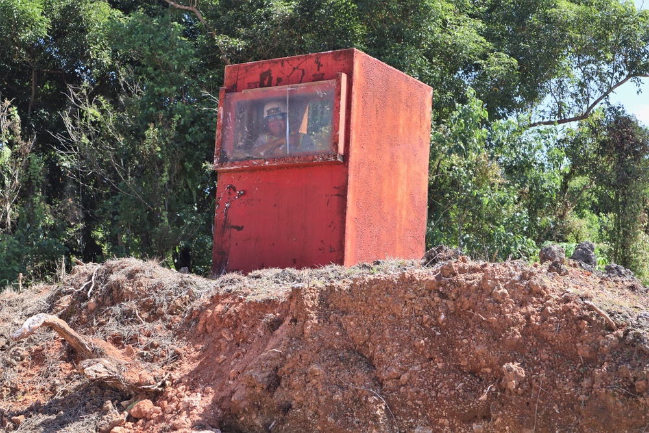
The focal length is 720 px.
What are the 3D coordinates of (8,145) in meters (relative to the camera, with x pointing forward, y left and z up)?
(11.52, 5.03, 1.13)

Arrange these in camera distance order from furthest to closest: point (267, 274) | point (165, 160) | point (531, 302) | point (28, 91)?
point (28, 91) > point (165, 160) > point (267, 274) > point (531, 302)

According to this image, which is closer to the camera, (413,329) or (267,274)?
(413,329)

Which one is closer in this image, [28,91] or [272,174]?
[272,174]

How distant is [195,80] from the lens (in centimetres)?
1123

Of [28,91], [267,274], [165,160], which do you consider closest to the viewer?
[267,274]

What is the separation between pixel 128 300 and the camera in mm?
6184

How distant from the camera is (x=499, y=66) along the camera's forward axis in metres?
12.3

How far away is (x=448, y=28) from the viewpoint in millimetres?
11922

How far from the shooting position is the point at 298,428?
180 inches

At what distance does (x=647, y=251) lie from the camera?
1127cm

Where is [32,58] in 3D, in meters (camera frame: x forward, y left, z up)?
(12.35, 4.99, 2.69)

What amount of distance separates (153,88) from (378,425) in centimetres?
789

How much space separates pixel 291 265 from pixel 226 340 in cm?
155

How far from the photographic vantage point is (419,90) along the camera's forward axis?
7.80 meters

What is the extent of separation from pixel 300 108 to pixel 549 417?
151 inches

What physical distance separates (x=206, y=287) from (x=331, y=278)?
1154 millimetres

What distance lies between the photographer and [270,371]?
4.84m

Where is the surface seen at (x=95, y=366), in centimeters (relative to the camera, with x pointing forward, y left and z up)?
(512, 162, -106)

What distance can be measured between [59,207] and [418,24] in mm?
6333

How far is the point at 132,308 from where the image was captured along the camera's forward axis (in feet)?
19.9

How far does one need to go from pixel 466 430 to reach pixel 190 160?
7.41 m

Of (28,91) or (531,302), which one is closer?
(531,302)
